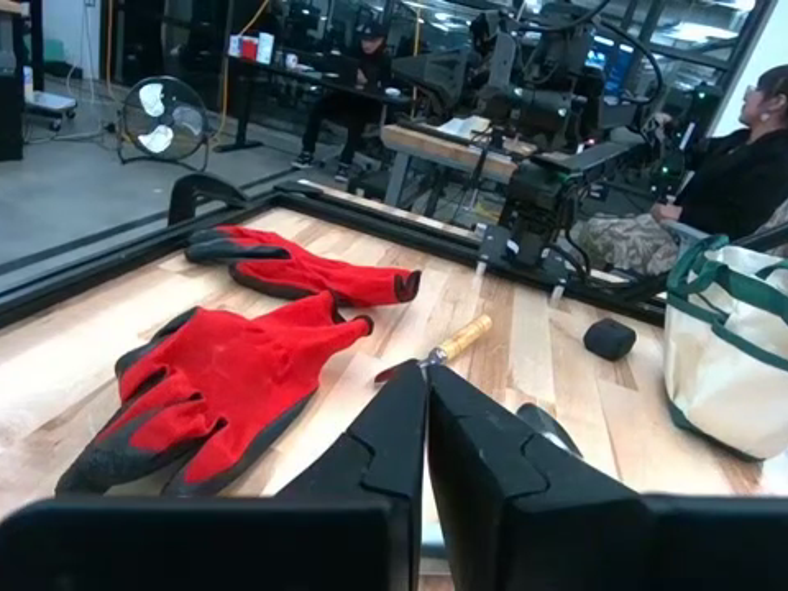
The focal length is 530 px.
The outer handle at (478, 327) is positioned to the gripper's right.
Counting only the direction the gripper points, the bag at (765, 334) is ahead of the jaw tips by 270 mm.
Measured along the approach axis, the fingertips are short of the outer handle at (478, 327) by 388 mm.
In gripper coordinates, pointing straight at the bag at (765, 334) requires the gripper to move down.
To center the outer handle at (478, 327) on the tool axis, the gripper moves 87 mm right and 149 mm down.
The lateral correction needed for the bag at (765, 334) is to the right.
